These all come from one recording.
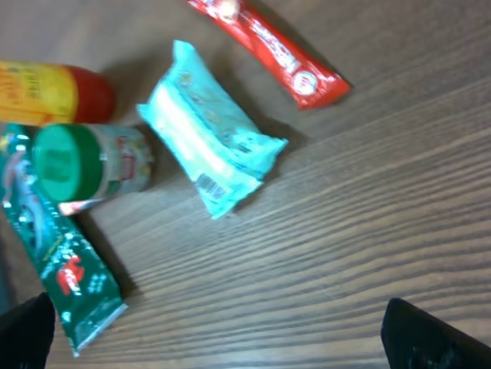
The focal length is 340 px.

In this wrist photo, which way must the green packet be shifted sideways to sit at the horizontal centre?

right

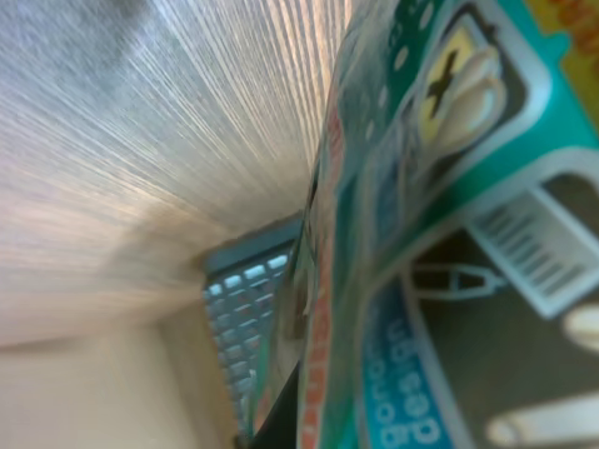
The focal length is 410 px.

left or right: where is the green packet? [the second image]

right

